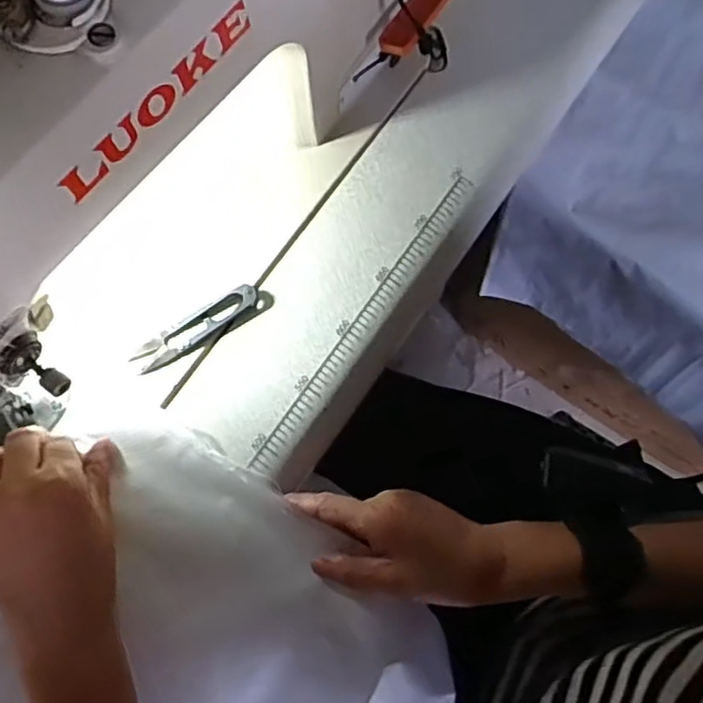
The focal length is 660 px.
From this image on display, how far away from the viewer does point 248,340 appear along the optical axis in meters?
0.487

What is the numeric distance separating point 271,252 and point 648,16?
0.561 m

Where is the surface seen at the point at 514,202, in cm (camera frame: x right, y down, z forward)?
(19.1, -17.4, 77.7)

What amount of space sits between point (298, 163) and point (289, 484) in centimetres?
24.4

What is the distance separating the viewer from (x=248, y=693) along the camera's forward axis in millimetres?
431

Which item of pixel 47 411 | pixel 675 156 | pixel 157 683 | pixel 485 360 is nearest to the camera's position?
pixel 157 683

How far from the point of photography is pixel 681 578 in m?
0.442

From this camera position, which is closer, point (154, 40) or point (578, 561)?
point (154, 40)

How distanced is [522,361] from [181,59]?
1036 mm

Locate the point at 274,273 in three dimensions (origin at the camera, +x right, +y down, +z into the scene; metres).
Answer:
(-0.057, -0.058, 0.496)

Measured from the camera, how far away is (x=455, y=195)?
1.690ft

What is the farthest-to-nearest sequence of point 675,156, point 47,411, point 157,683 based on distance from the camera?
1. point 675,156
2. point 47,411
3. point 157,683

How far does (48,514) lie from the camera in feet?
1.225

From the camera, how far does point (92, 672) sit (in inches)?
14.14

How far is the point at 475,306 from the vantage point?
3.860ft

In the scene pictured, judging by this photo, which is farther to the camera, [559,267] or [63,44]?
[559,267]

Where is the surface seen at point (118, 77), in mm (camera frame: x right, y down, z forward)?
(-102, -120, 291)

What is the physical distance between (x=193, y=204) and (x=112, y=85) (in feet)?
0.698

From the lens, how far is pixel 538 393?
1269mm

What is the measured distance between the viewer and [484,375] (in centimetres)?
129.2

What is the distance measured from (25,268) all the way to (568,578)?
14.32 inches

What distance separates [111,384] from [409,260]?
0.234m

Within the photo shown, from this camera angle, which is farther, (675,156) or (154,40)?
(675,156)
